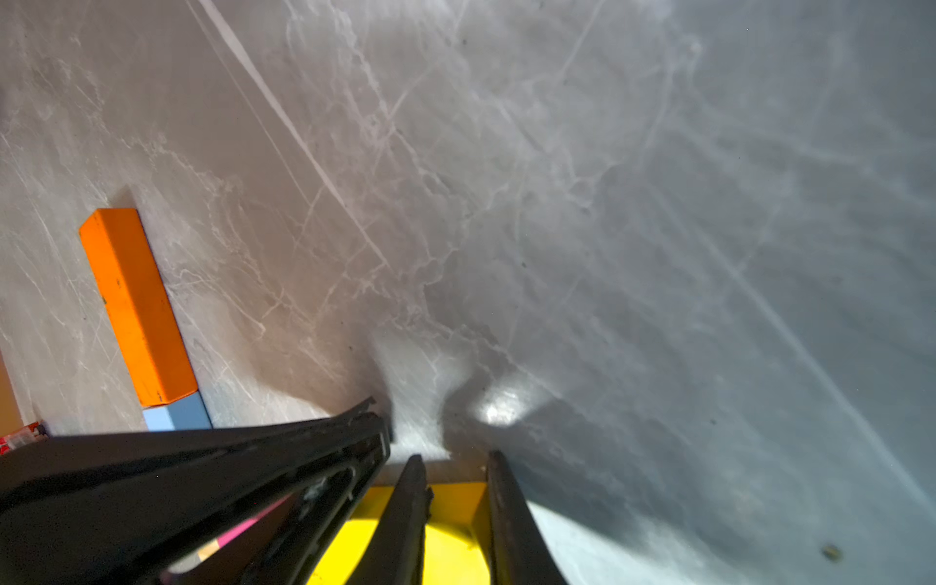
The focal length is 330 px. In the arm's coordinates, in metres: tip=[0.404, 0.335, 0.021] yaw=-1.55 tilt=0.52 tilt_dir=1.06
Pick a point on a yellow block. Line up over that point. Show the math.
Yellow block: at (456, 537)
Where the gripper would land: (469, 458)
Gap right in the image ~ 0.004 m
Gap up in the image ~ -0.012 m
Image right, in the arm's axes = (cos(yaw), sin(yaw)) = (cos(-1.55), sin(-1.55)) = (0.021, -1.000)
Image up, in the arm's axes = (-sin(yaw), cos(yaw)) = (1.000, 0.021)
Move = gap right * image right + gap up * image up = 0.004 * (0.021, -1.000) + (-0.012) * (1.000, 0.021) = (-0.012, -0.004) m
Goal = tip + move = (0.404, 0.335) + (-0.012, -0.004) = (0.392, 0.331) m
Distance to move = sqrt((-0.012)**2 + (-0.004)**2) = 0.013 m
Lined up before moving (within 0.02 m)? 0.013 < 0.02, so yes
